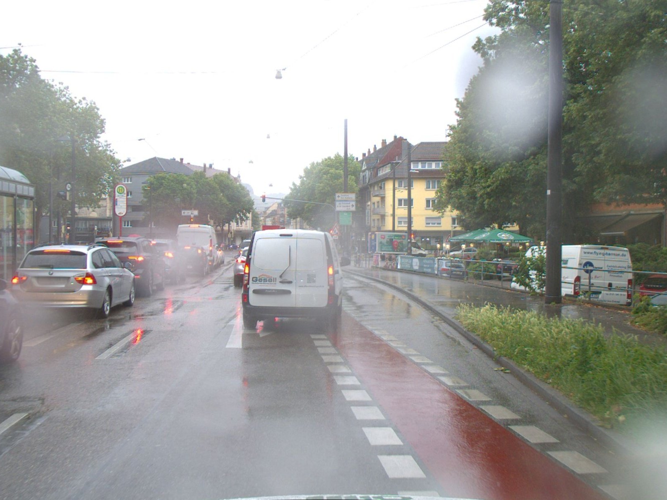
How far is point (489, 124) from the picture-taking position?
3806 cm

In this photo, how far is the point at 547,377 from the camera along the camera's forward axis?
7.65 meters

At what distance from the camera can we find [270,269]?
11563 millimetres

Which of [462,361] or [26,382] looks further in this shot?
[26,382]

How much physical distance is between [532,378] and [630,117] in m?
21.8

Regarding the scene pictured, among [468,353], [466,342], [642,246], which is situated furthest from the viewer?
[642,246]

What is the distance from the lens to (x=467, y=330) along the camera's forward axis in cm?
1209

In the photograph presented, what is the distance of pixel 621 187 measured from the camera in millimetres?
25239

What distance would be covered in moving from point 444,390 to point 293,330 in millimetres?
4688

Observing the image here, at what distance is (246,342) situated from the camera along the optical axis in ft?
37.6

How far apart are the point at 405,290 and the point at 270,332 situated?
12.2 metres

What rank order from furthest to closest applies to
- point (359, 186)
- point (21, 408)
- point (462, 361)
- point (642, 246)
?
1. point (359, 186)
2. point (642, 246)
3. point (21, 408)
4. point (462, 361)

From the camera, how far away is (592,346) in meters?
7.14

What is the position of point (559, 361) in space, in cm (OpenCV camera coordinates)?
(257, 121, 771)

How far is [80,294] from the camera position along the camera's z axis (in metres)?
12.7

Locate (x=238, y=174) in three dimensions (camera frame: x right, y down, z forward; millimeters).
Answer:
(-1617, -1226, 11458)

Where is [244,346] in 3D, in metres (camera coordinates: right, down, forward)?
(-1.39, 1.43, 10.43)

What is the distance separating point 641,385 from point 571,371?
3.57 feet

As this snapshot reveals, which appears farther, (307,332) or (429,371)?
(307,332)

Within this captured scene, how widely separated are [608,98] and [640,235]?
2754cm

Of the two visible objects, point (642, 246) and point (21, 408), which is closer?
point (21, 408)

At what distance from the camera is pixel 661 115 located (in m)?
26.4

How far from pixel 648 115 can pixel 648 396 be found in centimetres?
2159
